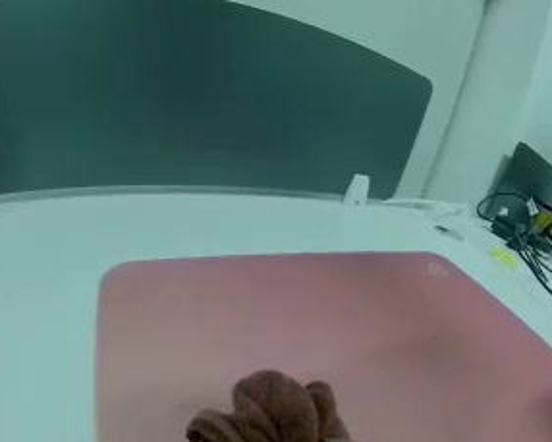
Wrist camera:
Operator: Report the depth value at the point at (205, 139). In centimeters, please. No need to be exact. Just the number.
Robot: 39
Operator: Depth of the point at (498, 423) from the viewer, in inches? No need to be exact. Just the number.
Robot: 6
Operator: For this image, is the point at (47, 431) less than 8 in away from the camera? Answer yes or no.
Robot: yes
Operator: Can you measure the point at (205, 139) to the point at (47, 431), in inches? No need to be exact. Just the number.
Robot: 14
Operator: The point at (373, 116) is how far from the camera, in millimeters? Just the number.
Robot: 478
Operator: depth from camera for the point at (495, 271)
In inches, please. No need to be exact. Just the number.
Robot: 17
